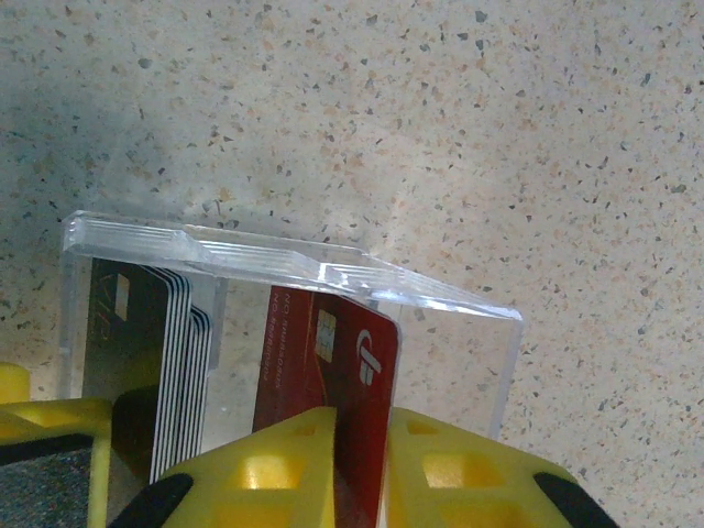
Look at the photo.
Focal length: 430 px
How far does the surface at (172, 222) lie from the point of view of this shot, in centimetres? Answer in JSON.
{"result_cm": 13.7}
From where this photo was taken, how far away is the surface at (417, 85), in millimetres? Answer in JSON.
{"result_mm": 146}
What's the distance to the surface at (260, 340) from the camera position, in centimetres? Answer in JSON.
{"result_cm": 15.0}
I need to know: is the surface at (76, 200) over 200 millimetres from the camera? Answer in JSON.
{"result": false}
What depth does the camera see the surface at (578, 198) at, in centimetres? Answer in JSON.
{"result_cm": 16.6}
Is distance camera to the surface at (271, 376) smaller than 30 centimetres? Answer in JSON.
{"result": true}
